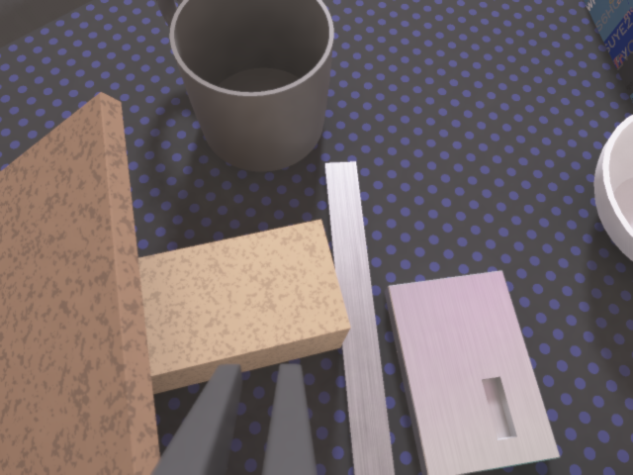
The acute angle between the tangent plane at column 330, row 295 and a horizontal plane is 0°.
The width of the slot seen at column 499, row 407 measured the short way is 0.01 meters.
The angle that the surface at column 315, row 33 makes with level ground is 90°.
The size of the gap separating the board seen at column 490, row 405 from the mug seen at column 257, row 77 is 0.09 meters.
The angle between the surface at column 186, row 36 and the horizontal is 90°.
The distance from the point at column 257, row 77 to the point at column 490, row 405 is 0.23 meters.
